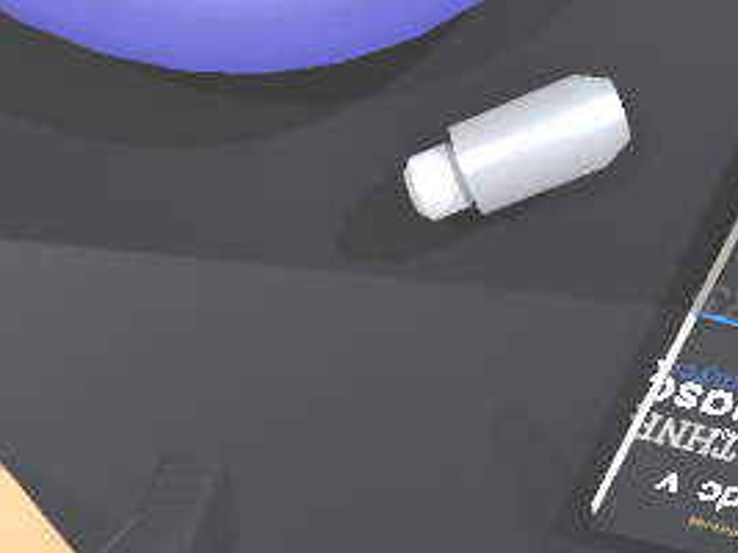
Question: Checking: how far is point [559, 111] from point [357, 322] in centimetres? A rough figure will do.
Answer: 8

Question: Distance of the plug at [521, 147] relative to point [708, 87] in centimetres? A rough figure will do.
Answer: 5

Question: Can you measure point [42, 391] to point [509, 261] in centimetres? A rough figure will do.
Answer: 14

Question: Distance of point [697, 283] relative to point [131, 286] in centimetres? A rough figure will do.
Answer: 15

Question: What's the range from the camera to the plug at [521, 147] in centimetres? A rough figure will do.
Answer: 17

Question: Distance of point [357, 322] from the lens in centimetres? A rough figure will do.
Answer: 22

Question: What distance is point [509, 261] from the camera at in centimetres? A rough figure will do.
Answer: 20

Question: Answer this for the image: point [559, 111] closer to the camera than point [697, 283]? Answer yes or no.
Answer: Yes.

